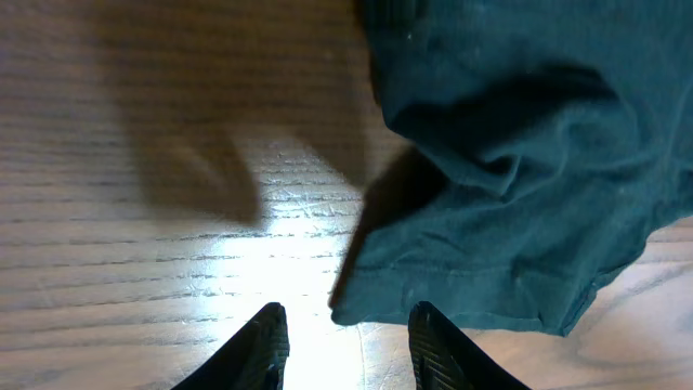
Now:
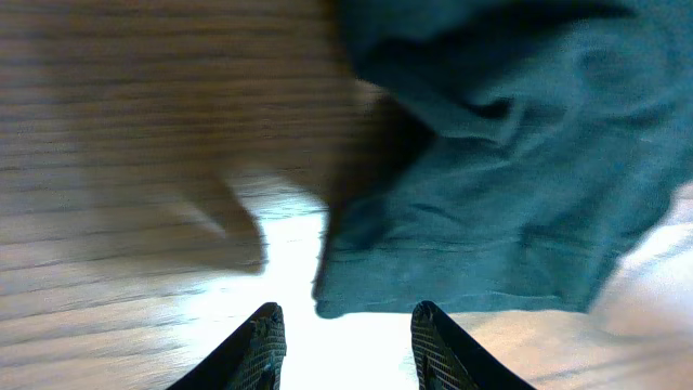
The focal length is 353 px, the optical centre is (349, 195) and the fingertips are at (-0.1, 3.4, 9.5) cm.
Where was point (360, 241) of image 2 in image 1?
[377, 261]
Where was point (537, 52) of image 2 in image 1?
[534, 123]
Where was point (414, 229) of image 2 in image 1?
[423, 253]
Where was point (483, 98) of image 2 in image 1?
[488, 156]
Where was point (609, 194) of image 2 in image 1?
[589, 235]
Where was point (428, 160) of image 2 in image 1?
[442, 200]
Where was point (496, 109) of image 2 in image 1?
[499, 166]
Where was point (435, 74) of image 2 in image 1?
[456, 133]
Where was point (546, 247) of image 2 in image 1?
[532, 276]
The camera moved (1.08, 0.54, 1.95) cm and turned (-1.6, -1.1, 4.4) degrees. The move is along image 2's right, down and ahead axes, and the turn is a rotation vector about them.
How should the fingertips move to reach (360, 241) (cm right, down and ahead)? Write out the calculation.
In image 1: (377, 261)
Lens distortion: small
Corrected for the turn = (377, 261) rotated by (1.6, 1.1, -4.4) degrees = (388, 248)
Shift in x = 388 - 360 = 28 px
Pixels from centre = 388 - 349 = 39 px
Depth = (focal length * move right - pixels from centre * move ahead) / shift = (353 * 1.08 - 39 * 1.95) / 28 = (381.24 - 76.05) / 28 = 305.19 / 28 = 10.9 cm
Right of the camera = (x - centre x) * depth / focal length = (360 - 349) * 10.9 / 353 = 0.3 cm
Down from the camera = (y - centre y) * depth / focal length = (241 - 195) * 10.9 / 353 = 1.4 cm
From the fingertips = (right, down, depth) - fingertips = (0.3, 1.4, 10.9) - (-0.1, 3.4, 9.5) = (0.4, -2.0, 1.4) cm
Between the fingers? no
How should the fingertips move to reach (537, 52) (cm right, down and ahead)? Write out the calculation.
In image 1: (534, 123)
Lens distortion: small
Corrected for the turn = (534, 123) rotated by (1.6, 1.1, -4.4) degrees = (537, 97)
Shift in y = 97 - 52 = 45 px
Pixels from centre = 97 - 195 = -98 px
Depth = (focal length * move down - pixels from centre * move ahead) / shift = (353 * 0.54 - (-98) * 1.95) / 45 = (190.62 - (-191.1)) / 45 = 381.72 / 45 = 8.5 cm
Right of the camera = (x - centre x) * depth / focal length = (537 - 349) * 8.5 / 353 = 4.5 cm
Down from the camera = (y - centre y) * depth / focal length = (52 - 195) * 8.5 / 353 = -3.4 cm
From the fingertips = (right, down, depth) - fingertips = (4.5, -3.4, 8.5) - (-0.1, 3.4, 9.5) = (4.6, -6.8, -1.0) cm
Between the fingers? no
